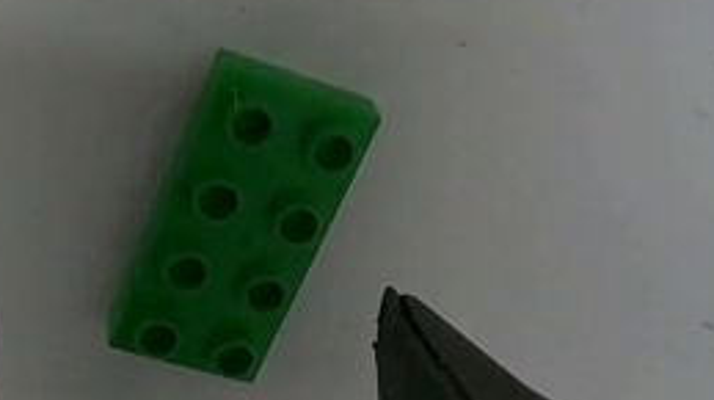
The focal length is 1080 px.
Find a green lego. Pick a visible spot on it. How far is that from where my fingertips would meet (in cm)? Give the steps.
Where the fingertips would meet: at (178, 316), depth ≈ 14.9 cm
Green lego: at (274, 144), depth ≈ 19.6 cm
Ahead = object depth - fingertip depth = 19.6 - 14.9 = 4.7 cm
Right of the fingertips ≈ 1.5 cm
Down from the fingertips ≈ -2.6 cm
Distance = √(ahead² + right² + down²) = √(4.7² + 1.5² + (-2.6)²) = 5.6 cm
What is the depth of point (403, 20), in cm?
19.8
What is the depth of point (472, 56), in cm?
20.3
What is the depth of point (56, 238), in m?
0.21
